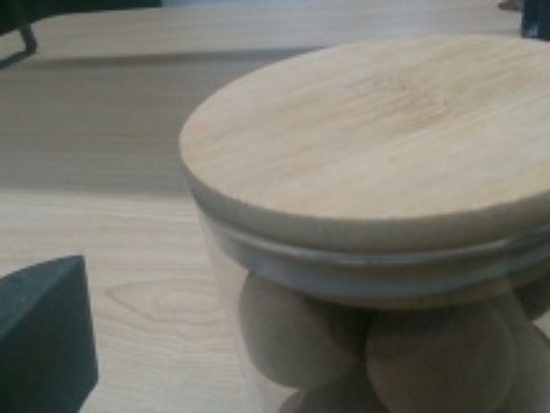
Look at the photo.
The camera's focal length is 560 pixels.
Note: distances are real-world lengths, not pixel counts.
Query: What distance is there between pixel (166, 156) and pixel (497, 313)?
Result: The distance is about 22.2 centimetres.
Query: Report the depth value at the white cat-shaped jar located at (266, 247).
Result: This image doesn't seem to have a white cat-shaped jar in it.
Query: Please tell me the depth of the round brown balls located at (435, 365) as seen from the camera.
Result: 6.9 centimetres or so.
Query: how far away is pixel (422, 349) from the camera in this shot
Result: It's 6.8 centimetres away.
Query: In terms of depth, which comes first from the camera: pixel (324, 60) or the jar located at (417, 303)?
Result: The jar located at (417, 303) is closest.
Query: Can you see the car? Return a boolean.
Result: False
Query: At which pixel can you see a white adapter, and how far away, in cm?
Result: No white adapter in view, so I can't say.
